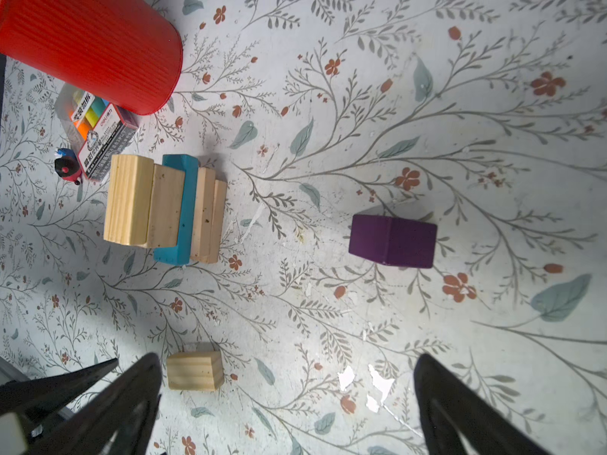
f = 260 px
the loose tan brick at pixel column 195, row 370 z-depth: 239 millimetres
the purple block at pixel column 392, row 239 camera range: 165 millimetres
depth to pixel column 505, row 225: 168 millimetres
closer: pixel column 285, row 32 or pixel column 450, row 336: Pixel column 450, row 336
viewer distance to pixel column 525, row 243: 165 millimetres
nearest to cam (pixel column 164, row 82|pixel column 321, row 240): Pixel column 321, row 240
distance between pixel column 285, row 32 and pixel column 505, row 225: 225 millimetres
